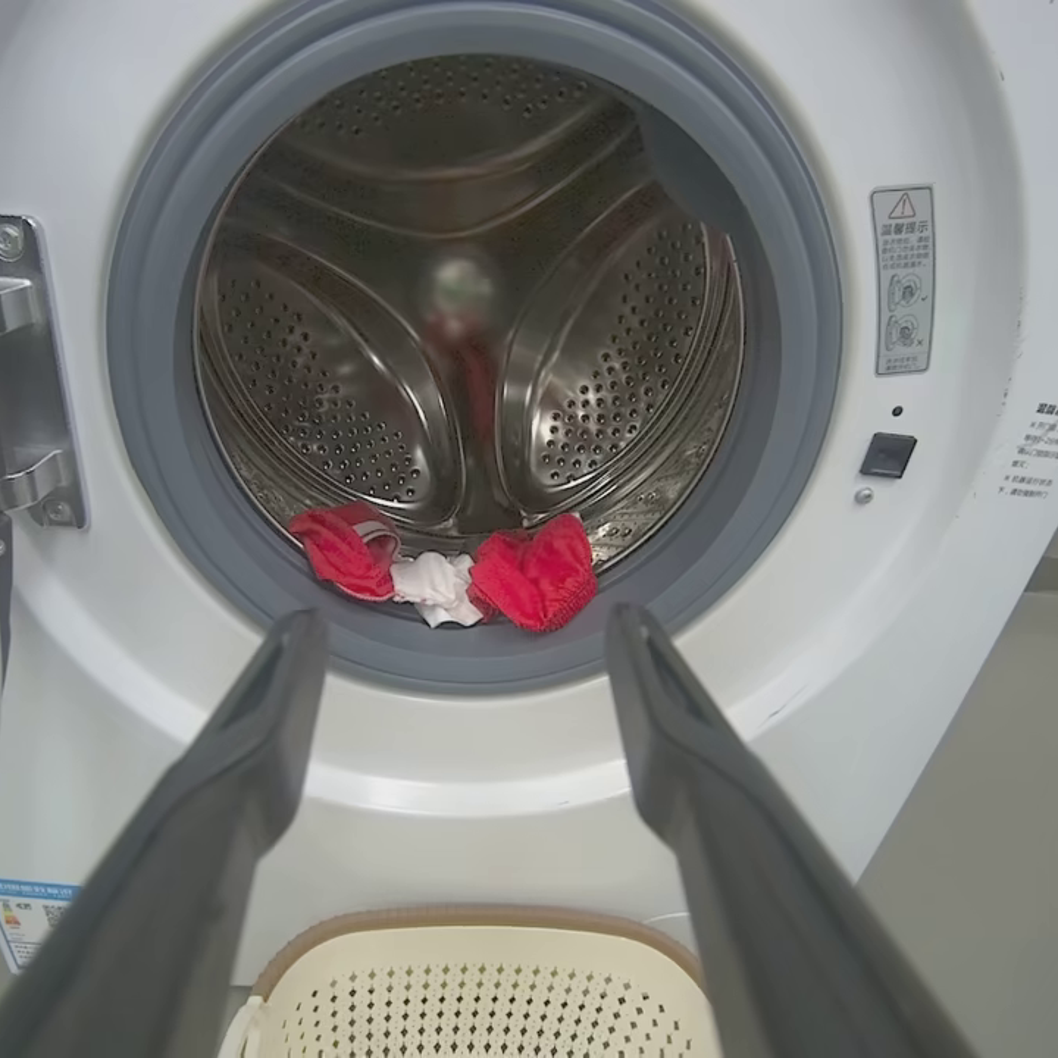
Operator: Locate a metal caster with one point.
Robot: not in this picture
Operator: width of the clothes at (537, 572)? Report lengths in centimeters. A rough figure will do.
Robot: 8 cm
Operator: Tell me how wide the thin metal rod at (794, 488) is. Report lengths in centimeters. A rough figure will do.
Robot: not in this picture
